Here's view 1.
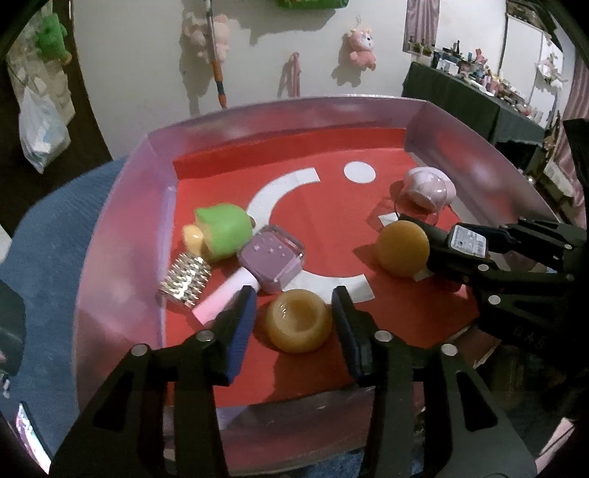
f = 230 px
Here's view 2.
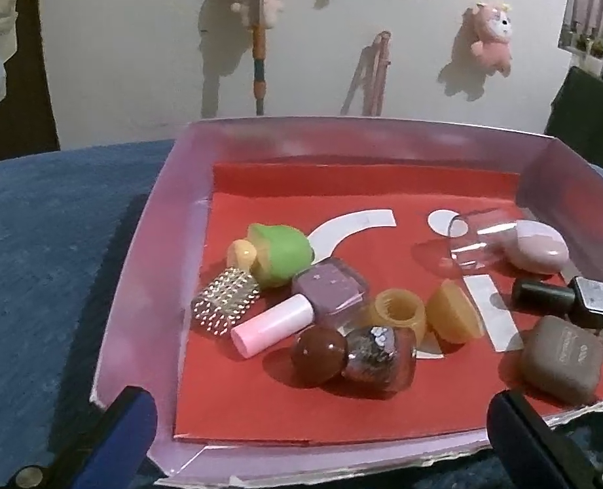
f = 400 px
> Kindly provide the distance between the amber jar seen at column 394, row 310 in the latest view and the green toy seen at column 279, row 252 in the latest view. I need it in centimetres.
Around 6.9 cm.
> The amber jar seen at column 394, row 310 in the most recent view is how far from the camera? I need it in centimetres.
Depth: 21.0 cm.
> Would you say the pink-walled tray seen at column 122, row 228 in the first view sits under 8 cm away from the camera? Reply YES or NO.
NO
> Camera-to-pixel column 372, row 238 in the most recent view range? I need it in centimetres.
It's 28.0 cm away.
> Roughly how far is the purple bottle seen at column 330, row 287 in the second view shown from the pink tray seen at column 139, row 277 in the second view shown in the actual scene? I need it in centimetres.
~10.0 cm
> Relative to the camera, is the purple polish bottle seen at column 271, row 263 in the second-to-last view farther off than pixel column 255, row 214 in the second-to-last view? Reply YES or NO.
NO
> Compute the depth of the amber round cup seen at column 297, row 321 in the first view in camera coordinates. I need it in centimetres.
Roughly 11.2 cm from the viewpoint.
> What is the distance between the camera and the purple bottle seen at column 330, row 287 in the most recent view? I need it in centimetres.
It's roughly 21.3 cm from the lens.
